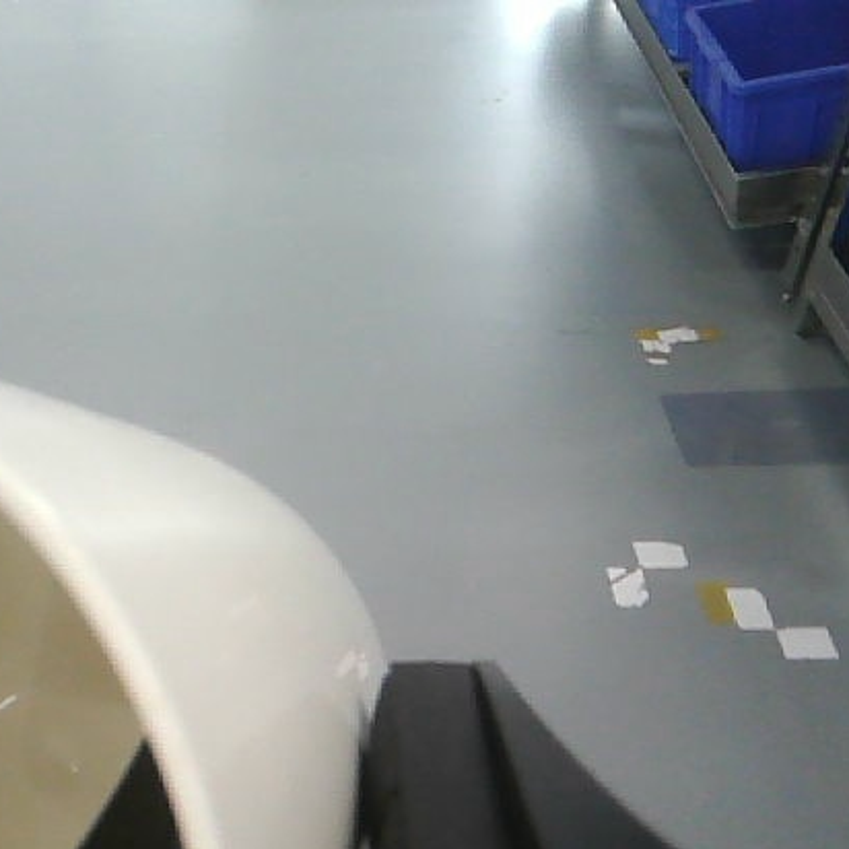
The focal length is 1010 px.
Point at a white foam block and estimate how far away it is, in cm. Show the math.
Pixel: (800, 643)
Edges: (782, 643), (833, 643)
Size in the image = 833 - 782 = 51 px
True size ~ 6.5 cm
Distance = focal length * true size / size in the image = 1010 * 6.5 / 51 = 128.7 cm
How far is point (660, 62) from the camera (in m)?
1.942
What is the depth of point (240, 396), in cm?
167.1
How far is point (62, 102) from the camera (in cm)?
241.2
